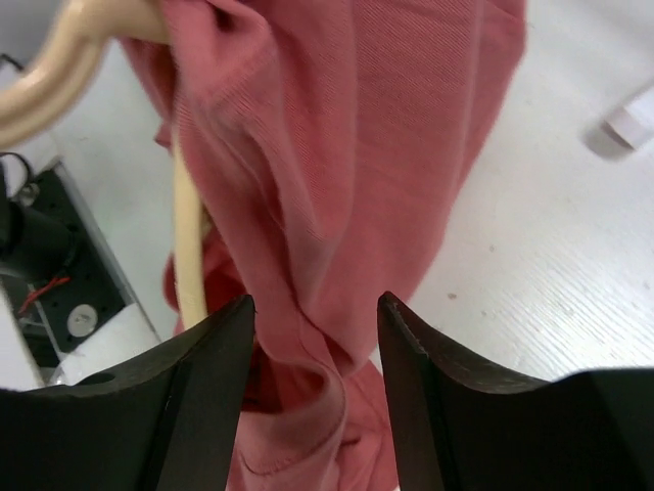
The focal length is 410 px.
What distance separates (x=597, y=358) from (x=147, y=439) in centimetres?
28.7

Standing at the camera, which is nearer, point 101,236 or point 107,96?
point 101,236

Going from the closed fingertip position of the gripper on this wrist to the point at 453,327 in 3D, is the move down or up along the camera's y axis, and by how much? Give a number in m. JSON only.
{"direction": "down", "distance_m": 0.037}

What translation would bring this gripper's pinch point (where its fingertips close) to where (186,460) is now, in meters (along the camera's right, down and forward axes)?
(-0.022, 0.022, -0.072)

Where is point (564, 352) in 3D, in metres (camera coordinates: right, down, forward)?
(0.157, 0.069, 0.266)

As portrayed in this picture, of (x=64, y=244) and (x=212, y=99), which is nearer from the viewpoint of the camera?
(x=212, y=99)

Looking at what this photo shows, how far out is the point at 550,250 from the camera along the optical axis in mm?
287

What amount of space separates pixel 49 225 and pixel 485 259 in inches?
14.59

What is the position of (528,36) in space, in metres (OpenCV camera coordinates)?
(0.173, -0.184, 0.346)

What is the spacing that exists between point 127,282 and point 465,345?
0.295 metres

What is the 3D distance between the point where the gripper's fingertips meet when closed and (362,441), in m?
0.162

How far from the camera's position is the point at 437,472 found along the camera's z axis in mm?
68

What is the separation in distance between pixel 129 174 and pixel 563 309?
403mm

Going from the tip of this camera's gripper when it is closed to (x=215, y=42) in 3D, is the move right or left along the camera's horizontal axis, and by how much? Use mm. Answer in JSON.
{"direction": "left", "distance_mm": 21}

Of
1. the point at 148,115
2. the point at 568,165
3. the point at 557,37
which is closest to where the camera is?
the point at 568,165

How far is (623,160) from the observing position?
29.2cm

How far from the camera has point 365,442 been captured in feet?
0.871

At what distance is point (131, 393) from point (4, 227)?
13.00 inches

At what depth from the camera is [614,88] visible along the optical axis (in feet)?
1.013

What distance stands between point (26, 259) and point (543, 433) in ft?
1.339

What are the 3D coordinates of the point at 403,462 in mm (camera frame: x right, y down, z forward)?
(18, 51, 96)

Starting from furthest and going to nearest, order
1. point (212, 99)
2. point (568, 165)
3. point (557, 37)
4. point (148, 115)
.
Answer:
1. point (148, 115)
2. point (557, 37)
3. point (568, 165)
4. point (212, 99)

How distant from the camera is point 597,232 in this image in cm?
28.2

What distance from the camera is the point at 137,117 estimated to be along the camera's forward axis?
427 mm

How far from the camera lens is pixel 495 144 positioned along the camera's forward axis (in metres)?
0.320

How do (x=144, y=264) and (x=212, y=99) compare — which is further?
(x=144, y=264)

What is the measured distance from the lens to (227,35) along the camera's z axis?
95 millimetres
